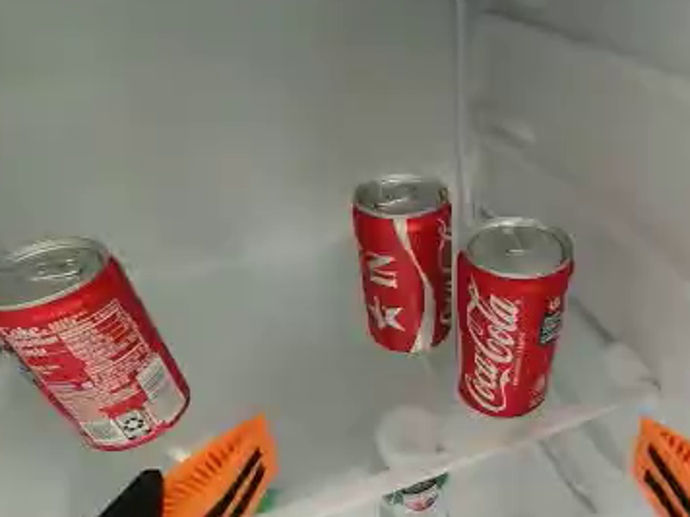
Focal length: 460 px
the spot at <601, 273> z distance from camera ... 28.4 centimetres
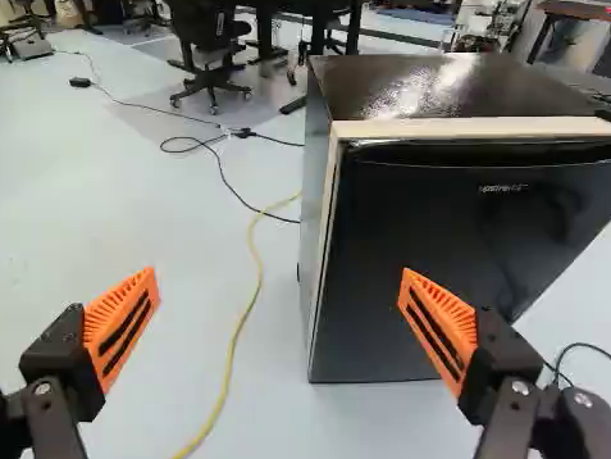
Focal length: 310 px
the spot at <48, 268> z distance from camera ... 114.9 centimetres
